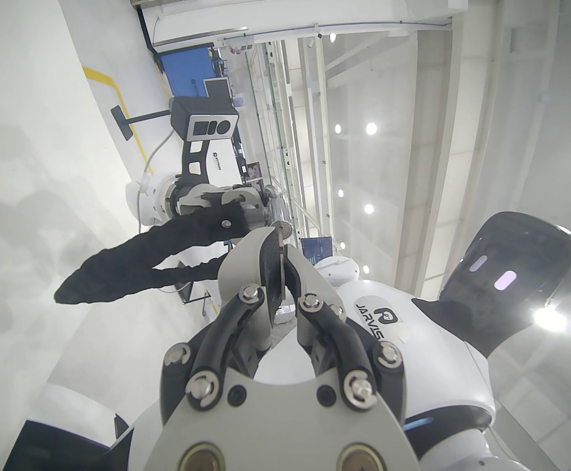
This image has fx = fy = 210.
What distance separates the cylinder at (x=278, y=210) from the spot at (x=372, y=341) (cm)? 12.9 cm
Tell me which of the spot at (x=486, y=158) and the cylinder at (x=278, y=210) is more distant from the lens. the spot at (x=486, y=158)
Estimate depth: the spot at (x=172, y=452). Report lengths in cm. 4.8 cm
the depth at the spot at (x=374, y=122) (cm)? 405.0 cm
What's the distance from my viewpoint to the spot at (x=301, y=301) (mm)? 90 mm
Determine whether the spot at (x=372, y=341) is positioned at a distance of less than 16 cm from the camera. yes
